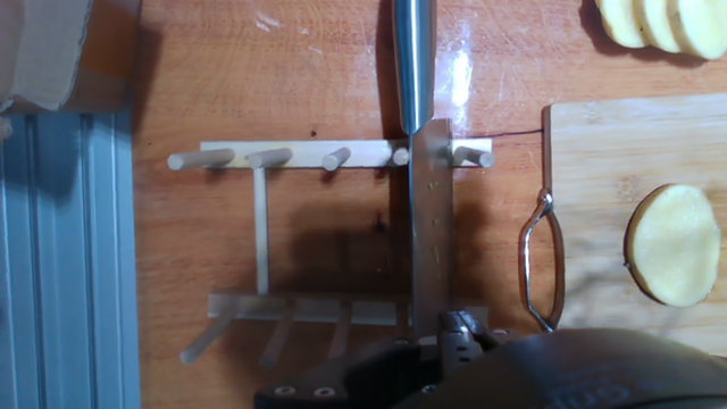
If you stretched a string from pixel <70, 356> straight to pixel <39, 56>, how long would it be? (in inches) 10.2
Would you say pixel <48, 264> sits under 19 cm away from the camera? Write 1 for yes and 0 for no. 0
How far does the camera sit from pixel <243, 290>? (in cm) 39.9
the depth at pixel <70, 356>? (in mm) 413
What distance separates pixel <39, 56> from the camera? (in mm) 260
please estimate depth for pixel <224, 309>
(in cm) 38.6
